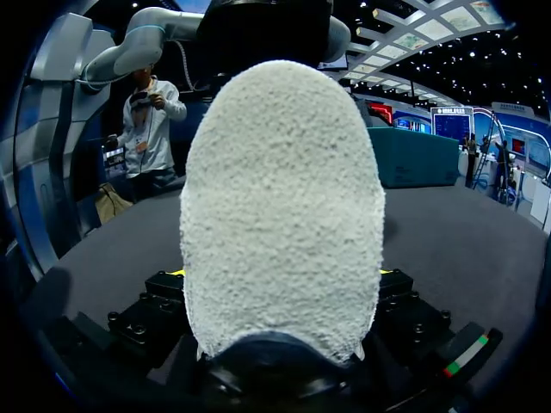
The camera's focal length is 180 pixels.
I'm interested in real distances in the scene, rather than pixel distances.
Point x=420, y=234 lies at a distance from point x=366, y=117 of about 70 centimeters.
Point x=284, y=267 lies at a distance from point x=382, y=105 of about 748 centimeters.
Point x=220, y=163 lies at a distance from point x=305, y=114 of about 3 centimeters.
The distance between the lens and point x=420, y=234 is 18 centimeters.
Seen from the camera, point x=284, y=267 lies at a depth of 4 centimeters.
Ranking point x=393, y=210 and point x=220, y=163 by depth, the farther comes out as point x=393, y=210.
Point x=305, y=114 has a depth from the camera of 5 centimeters.
